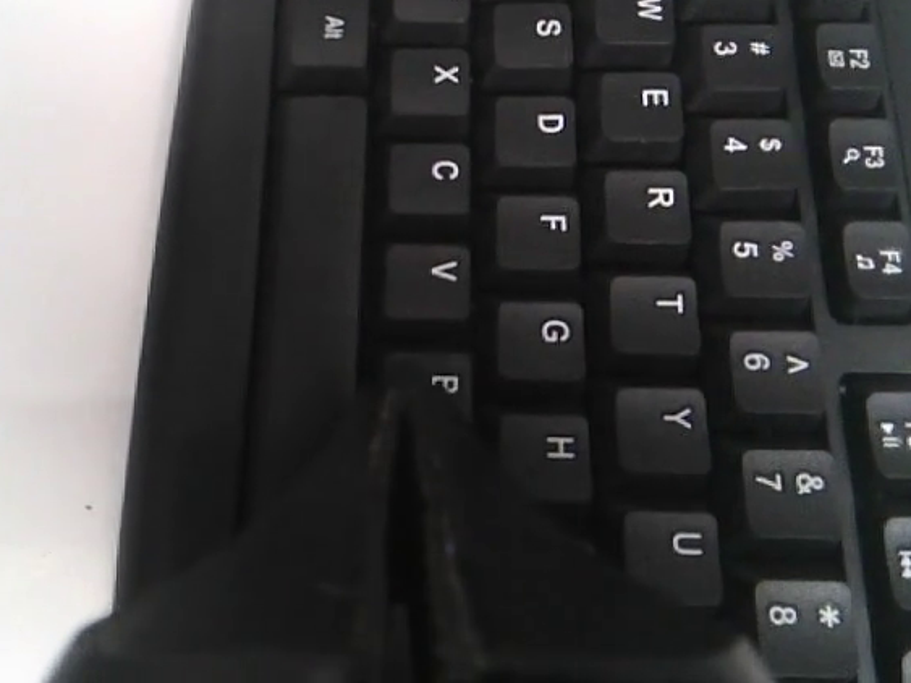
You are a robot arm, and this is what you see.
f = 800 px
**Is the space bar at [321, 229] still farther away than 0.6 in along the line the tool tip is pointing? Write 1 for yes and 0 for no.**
1

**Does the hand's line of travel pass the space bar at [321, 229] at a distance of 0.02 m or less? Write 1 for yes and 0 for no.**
0

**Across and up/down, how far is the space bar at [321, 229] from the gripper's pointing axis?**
0.5 in to the left, 1.2 in up

